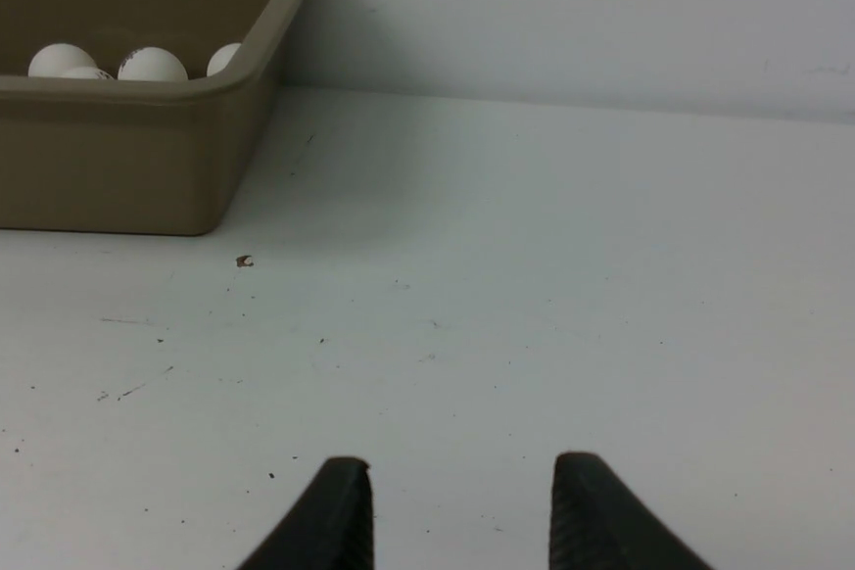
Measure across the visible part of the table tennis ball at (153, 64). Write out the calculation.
True size ≈ 3.3 cm
Endpoints: (121, 64), (181, 64)
Size in pixels = 181 - 121 = 60 px
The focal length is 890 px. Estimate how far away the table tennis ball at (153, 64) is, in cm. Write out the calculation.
Depth = focal length * true size / size in pixels = 890 * 3.3 / 60 = 49.0 cm
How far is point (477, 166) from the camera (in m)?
0.505
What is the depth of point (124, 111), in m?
0.370
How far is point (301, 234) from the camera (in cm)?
44.5
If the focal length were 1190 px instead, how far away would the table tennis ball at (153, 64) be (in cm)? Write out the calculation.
Depth = focal length * true size / size in pixels = 1190 * 3.3 / 60 = 65.5 cm
